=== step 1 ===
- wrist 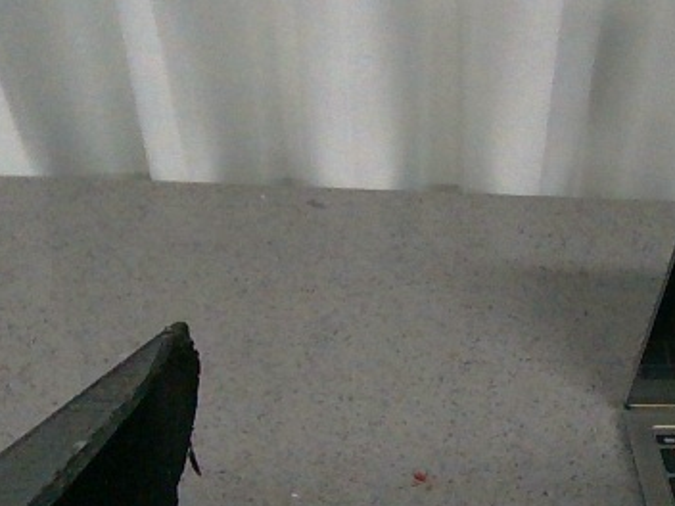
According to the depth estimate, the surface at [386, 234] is 59.7 cm from the camera.
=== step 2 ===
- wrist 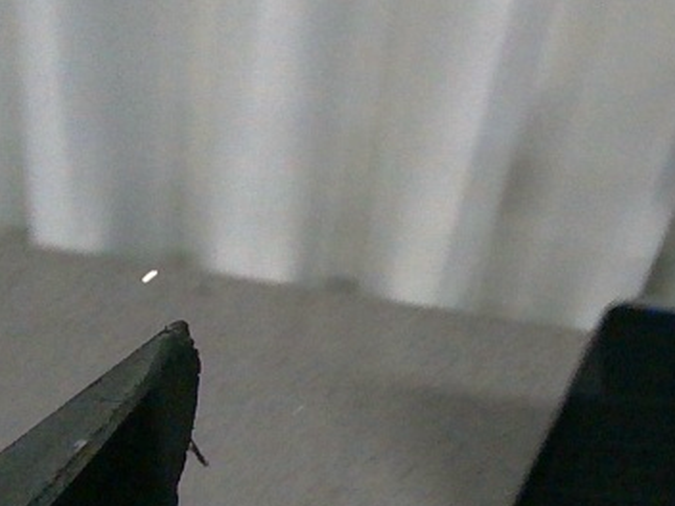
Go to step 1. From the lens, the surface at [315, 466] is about 42.6 cm away.
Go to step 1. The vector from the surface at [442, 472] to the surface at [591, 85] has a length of 33.5 cm.
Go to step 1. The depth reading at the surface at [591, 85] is 58.5 cm.
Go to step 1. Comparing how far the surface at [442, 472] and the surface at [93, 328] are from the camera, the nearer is the surface at [442, 472].
